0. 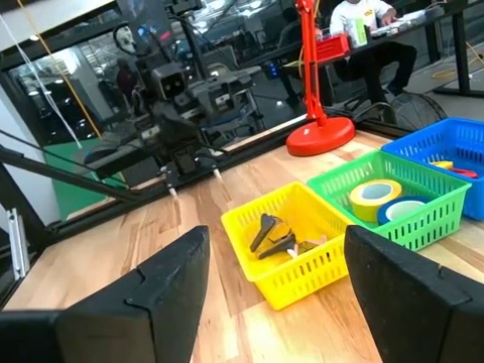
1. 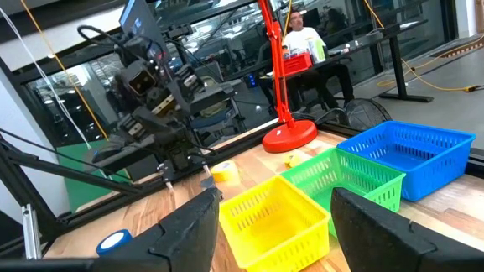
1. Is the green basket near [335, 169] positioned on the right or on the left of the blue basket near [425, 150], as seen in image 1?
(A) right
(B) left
B
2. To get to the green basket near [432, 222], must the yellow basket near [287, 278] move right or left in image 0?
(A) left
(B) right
B
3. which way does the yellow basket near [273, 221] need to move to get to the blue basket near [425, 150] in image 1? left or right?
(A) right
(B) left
A
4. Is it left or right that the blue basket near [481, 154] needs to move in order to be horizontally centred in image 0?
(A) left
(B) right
A
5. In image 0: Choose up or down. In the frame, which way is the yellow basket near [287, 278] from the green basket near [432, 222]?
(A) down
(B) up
A
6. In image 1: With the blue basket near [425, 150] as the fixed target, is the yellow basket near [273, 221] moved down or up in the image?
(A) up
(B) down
A
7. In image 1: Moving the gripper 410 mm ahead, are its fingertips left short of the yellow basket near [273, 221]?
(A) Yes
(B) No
B
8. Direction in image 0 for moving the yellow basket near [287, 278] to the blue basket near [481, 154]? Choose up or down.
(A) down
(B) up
B
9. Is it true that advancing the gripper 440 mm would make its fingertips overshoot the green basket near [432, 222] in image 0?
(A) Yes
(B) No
A
